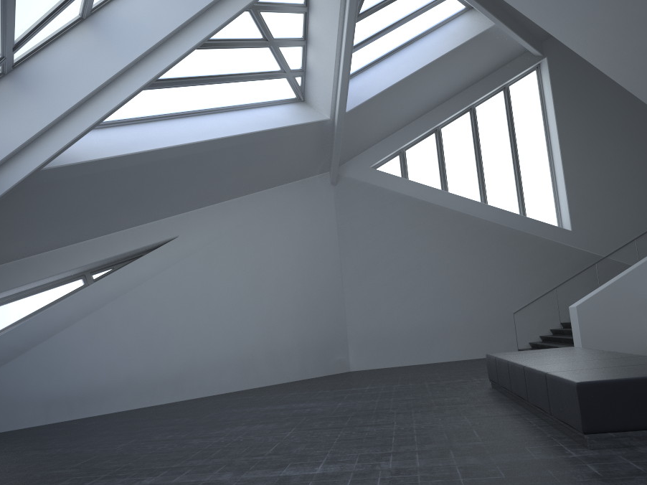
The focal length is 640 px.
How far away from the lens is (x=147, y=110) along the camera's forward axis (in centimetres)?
1362

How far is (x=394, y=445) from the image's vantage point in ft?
20.9

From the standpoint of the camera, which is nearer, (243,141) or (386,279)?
(243,141)

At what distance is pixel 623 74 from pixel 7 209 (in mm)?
12523

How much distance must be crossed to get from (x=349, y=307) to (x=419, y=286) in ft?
7.37

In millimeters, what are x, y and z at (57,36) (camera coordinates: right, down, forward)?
(-4379, -3376, 10474)

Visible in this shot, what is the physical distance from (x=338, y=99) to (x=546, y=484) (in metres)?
13.5

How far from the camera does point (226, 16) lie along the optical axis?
38.6ft

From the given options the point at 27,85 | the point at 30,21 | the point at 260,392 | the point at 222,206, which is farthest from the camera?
the point at 222,206

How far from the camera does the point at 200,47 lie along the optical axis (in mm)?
13674

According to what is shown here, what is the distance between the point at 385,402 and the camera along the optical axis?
10.0 meters

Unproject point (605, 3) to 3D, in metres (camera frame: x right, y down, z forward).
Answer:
(4.86, -4.13, 11.01)

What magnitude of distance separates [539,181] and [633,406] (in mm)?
16726

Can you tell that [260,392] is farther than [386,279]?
No

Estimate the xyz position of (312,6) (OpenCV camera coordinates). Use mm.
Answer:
(-271, -5734, 15519)

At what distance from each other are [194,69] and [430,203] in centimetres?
882

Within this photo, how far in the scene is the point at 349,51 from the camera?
15.6 meters

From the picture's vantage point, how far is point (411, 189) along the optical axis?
1970cm

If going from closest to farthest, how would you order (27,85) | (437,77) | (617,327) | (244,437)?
(244,437), (27,85), (617,327), (437,77)

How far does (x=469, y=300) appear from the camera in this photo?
1945 cm

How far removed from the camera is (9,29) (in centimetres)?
887

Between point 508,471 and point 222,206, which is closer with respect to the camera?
point 508,471

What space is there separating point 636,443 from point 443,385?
6.71m
